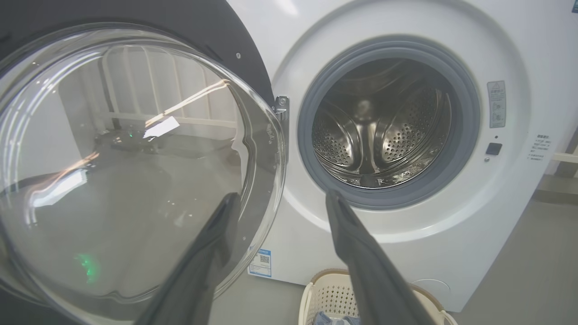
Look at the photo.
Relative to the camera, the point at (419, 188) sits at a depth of 47cm.
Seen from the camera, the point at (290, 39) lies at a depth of 38cm.
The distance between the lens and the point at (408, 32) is 36cm.
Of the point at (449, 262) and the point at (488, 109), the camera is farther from the point at (449, 262).
